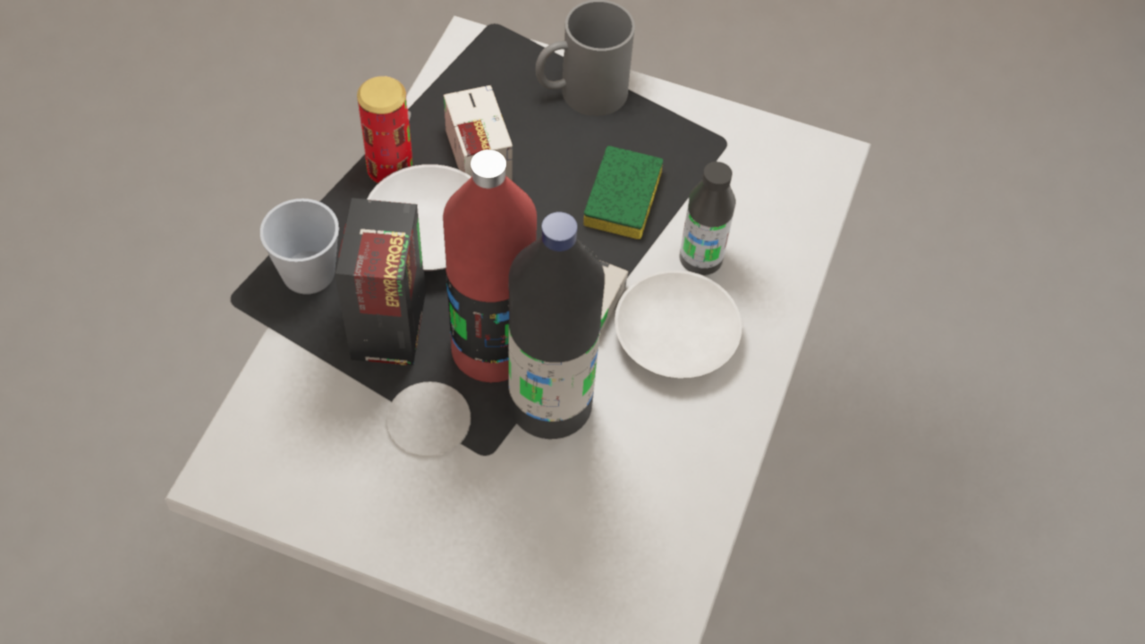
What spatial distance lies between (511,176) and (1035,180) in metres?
1.340

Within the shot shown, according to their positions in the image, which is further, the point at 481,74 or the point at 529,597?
the point at 481,74

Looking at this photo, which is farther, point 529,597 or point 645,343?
point 645,343

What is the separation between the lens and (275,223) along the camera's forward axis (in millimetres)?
1481

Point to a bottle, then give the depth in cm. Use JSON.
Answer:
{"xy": [484, 264], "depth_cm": 127.5}

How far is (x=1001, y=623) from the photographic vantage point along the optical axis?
6.857 ft

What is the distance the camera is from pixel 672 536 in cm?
137.2

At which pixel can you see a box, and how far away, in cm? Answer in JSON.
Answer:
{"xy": [381, 281], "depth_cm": 133.4}

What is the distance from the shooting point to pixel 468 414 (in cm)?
143.2

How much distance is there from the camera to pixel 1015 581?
6.980ft

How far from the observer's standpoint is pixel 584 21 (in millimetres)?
1631

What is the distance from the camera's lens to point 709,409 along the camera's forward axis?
4.762 ft

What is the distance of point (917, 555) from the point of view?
84.43 inches

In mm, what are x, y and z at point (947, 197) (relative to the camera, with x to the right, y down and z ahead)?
(689, -229, 2528)

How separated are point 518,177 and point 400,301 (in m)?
0.306

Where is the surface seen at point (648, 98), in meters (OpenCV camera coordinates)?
(0.093, -0.272, 1.681)

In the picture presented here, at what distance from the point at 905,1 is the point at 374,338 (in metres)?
1.761

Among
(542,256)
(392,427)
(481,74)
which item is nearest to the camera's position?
(542,256)

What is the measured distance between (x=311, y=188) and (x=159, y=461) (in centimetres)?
58.3
